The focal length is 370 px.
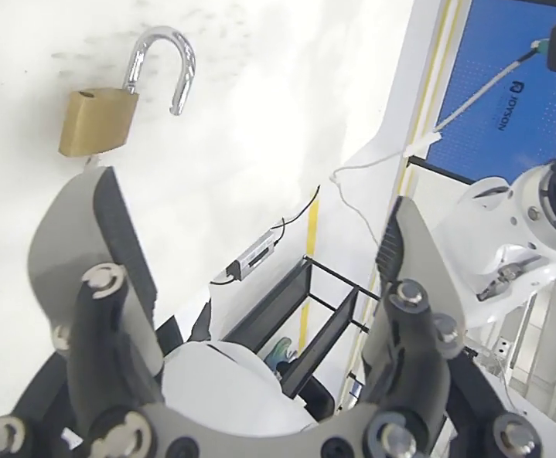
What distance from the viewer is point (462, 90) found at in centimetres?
277.5

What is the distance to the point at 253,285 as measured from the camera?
6.914 ft

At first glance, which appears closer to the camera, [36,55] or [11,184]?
[36,55]

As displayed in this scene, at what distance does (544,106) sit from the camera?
252.8 centimetres

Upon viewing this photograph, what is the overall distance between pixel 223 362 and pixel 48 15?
1.528 ft

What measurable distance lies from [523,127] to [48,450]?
330.8cm

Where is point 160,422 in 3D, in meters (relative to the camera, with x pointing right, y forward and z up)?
(-0.021, 0.066, -0.034)

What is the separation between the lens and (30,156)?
0.610 feet

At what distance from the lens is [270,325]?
2.309 meters

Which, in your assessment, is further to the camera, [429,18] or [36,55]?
[429,18]

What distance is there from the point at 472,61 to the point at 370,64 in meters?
2.726

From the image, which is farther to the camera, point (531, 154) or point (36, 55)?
point (531, 154)

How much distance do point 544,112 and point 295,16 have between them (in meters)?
3.008

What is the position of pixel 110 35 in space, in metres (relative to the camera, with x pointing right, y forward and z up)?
(-0.090, 0.186, 0.103)

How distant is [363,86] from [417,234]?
420mm

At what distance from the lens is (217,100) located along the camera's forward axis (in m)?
0.275

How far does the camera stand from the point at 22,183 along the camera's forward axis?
19.0 cm

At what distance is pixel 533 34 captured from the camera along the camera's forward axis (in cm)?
233.6

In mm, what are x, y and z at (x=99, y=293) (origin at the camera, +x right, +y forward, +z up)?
(-42, 88, -15)

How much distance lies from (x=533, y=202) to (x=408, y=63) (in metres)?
2.607

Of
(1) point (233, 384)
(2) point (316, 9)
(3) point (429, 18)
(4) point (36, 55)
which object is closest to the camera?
(4) point (36, 55)

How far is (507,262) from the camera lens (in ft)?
1.112

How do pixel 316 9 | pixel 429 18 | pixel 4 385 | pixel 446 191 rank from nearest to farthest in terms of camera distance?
pixel 4 385, pixel 316 9, pixel 429 18, pixel 446 191
